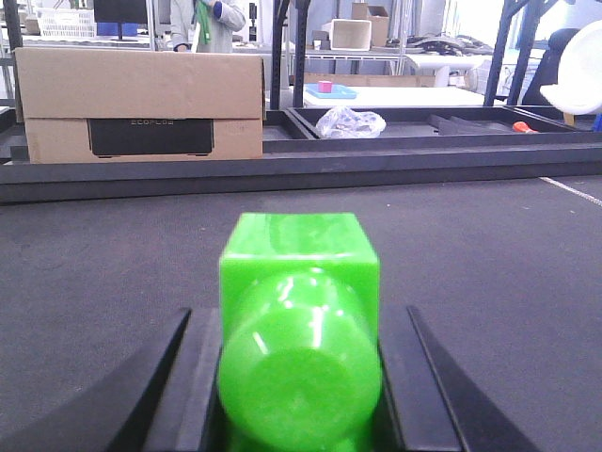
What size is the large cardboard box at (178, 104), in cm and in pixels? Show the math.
Physical span: about 44.4 cm
Endpoints: (23, 104), (262, 104)
Span in the image = 262 - 23 = 239 px
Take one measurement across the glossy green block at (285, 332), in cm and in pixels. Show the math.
Physical span: about 2.9 cm
Endpoints: (224, 332), (376, 332)
Span in the image = 376 - 224 = 152 px
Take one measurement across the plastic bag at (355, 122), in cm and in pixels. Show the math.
Physical span: about 25.6 cm
Endpoints: (317, 122), (385, 122)
Span in the image = 385 - 317 = 68 px
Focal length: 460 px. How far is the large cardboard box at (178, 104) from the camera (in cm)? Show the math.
Distance = focal length * physical span / span in the image = 460 * 44.4 / 239 = 85.5 cm
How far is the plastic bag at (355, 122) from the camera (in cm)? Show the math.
Distance = focal length * physical span / span in the image = 460 * 25.6 / 68 = 173.2 cm
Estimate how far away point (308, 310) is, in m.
0.083
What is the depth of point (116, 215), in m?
0.871
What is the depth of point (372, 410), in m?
0.082
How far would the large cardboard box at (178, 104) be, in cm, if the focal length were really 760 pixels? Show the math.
Distance = focal length * physical span / span in the image = 760 * 44.4 / 239 = 141.2 cm
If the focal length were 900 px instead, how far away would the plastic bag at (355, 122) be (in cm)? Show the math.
Distance = focal length * physical span / span in the image = 900 * 25.6 / 68 = 338.8 cm
